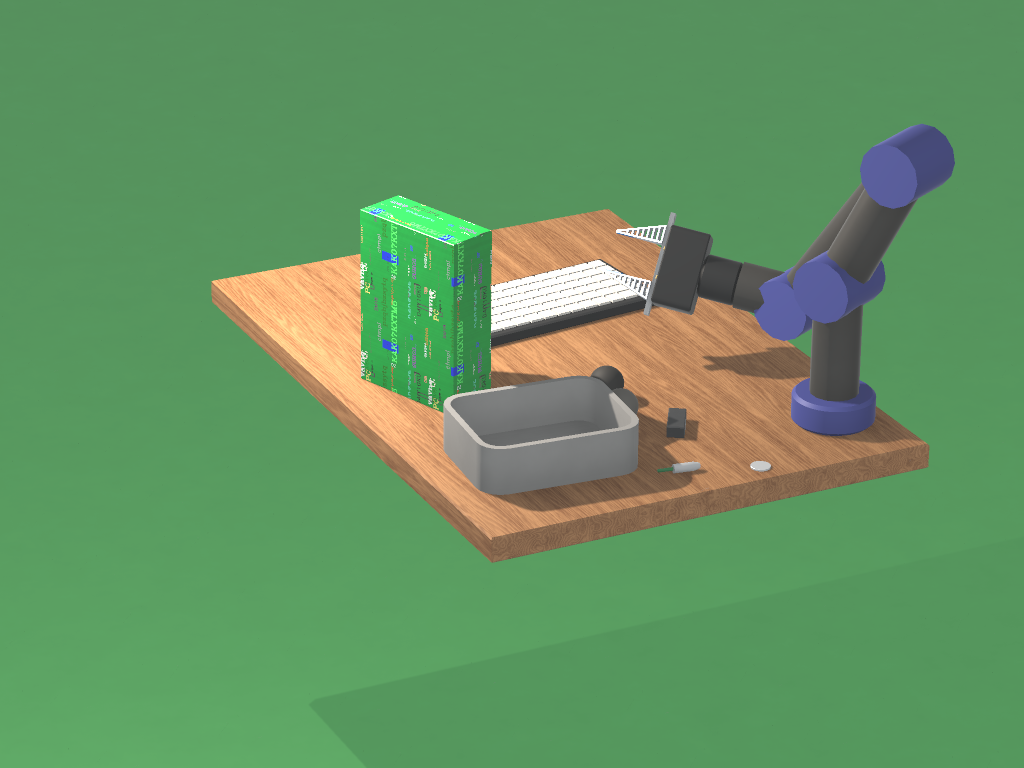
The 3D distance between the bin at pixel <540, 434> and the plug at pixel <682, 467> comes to 0.6ft.
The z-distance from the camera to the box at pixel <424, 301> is 14.9ft.
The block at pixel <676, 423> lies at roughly 14.9ft from the camera.
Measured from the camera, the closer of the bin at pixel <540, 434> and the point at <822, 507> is the bin at pixel <540, 434>.
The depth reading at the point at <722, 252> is 22.2ft.
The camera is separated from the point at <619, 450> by 14.5ft.
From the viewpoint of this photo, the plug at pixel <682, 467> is 14.6ft away.
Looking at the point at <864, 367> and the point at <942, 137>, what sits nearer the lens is the point at <942, 137>.
